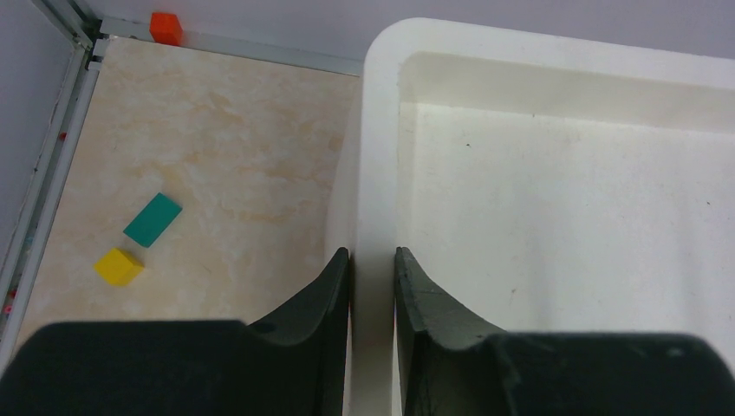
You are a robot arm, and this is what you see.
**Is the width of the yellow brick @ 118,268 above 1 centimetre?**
Yes

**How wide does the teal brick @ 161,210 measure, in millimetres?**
27 millimetres, roughly.

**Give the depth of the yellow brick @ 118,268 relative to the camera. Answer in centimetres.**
Looks like 33.6 centimetres.

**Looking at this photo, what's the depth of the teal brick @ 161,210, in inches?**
It's roughly 14.5 inches from the lens.

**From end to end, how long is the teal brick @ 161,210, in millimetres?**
About 51 millimetres.

